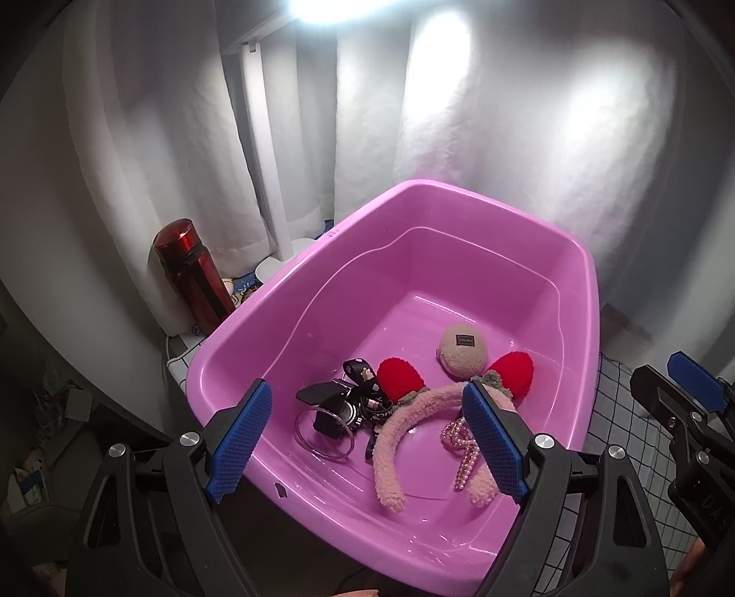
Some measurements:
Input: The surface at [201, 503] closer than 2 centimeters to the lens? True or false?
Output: False
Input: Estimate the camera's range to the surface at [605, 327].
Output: Approx. 33.5 centimeters
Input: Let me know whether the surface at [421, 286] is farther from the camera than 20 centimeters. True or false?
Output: True
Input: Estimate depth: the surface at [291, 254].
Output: Approx. 48.9 centimeters
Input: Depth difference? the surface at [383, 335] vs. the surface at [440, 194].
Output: Approx. 7.6 centimeters
